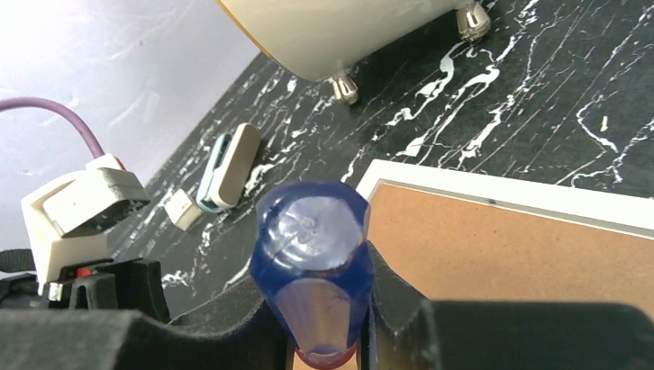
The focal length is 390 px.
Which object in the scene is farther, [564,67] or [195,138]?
[195,138]

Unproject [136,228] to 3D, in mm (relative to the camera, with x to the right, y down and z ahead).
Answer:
(-261, 60, 546)

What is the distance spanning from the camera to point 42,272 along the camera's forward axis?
220mm

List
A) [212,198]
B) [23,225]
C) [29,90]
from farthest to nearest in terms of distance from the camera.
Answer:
[23,225]
[29,90]
[212,198]

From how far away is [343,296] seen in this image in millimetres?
83

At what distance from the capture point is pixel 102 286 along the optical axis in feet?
0.707

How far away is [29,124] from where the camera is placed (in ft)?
1.793

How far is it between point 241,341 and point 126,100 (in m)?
0.618

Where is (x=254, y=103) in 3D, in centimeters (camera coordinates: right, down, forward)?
(-9.7, -10.8, 53.6)

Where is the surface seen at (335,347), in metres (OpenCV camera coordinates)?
(0.002, 0.042, 0.099)

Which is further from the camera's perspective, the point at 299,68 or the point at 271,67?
the point at 271,67

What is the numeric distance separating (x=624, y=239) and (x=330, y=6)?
0.229 metres

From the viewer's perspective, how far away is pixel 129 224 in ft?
1.863

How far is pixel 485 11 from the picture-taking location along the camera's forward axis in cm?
31.0

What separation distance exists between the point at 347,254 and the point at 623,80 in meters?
0.235

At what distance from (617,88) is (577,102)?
2.1cm

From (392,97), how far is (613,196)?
207mm

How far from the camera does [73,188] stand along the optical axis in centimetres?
22.8

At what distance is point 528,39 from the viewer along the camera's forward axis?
0.942 feet

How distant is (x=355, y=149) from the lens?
1.121 ft

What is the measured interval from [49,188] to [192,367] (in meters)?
0.229

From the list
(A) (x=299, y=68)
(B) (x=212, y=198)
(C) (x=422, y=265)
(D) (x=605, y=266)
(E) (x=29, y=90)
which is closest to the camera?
(D) (x=605, y=266)
